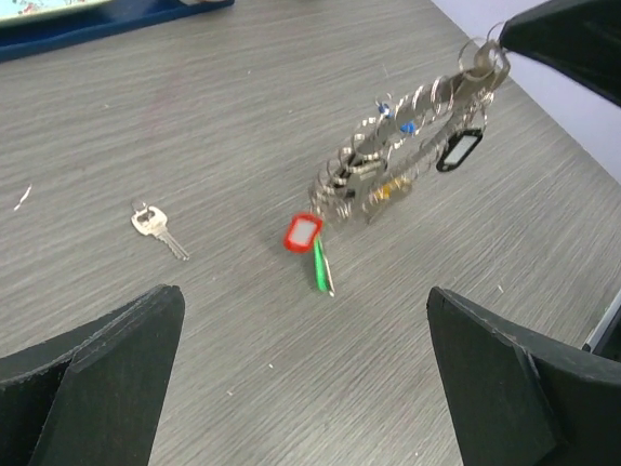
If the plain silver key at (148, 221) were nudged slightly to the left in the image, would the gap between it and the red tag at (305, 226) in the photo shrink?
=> no
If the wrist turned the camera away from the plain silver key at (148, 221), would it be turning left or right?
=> right
